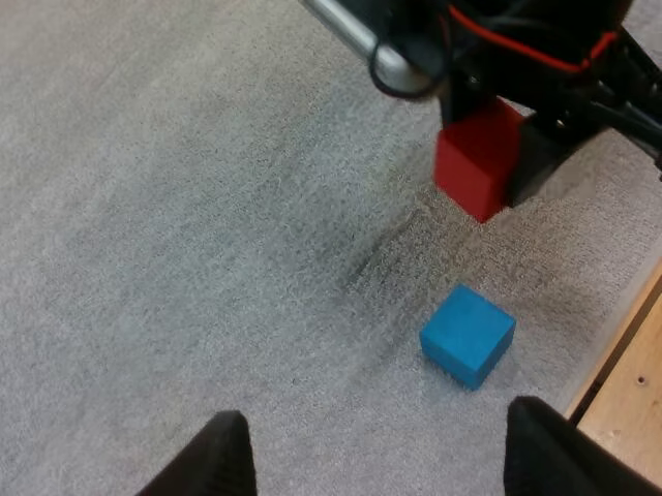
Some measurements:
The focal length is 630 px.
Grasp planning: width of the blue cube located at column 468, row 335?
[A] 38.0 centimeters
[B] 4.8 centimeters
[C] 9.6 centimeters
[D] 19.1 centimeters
B
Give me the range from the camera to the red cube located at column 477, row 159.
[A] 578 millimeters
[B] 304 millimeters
B
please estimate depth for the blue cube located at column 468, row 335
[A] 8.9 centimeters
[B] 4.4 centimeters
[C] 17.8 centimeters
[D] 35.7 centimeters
D
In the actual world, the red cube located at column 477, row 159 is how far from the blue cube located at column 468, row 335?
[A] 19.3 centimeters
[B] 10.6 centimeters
B
